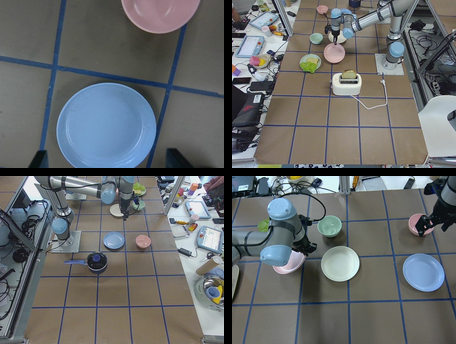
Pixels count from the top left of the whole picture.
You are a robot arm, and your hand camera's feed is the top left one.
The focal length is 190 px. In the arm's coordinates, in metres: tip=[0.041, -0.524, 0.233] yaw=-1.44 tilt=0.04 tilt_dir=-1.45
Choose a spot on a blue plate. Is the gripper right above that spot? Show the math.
Blue plate: at (106, 129)
Where the gripper would land: (92, 99)
Offset right in the image ≈ 0.028 m
Offset up in the image ≈ -0.066 m
Image right, in the arm's axes = (cos(yaw), sin(yaw)) = (cos(-1.44), sin(-1.44)) = (0.130, -0.991)
Image up, in the arm's axes = (-sin(yaw), cos(yaw)) = (0.991, 0.130)
Move = offset right × image right + offset up × image up = 0.028 × (0.130, -0.991) + (-0.066) × (0.991, 0.130) = (-0.062, -0.036) m
Goal = tip + move = (0.041, -0.524) + (-0.062, -0.036) = (-0.021, -0.560) m
Distance to move = √((-0.062)² + (-0.036)²) = 0.072 m
Lined up (within 0.02 m)? 0.072 ≥ 0.02, so no
